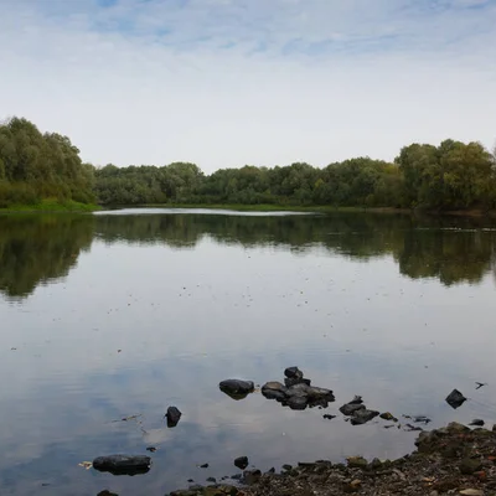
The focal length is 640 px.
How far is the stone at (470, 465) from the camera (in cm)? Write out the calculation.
Edges: (458, 466), (482, 466)
Physical span ≈ 37.8 cm
Apparent span = 482 - 458 = 24 px
Depth = focal length · physical span / apparent span = 640 · 37.8 / 24 = 1008.0 cm
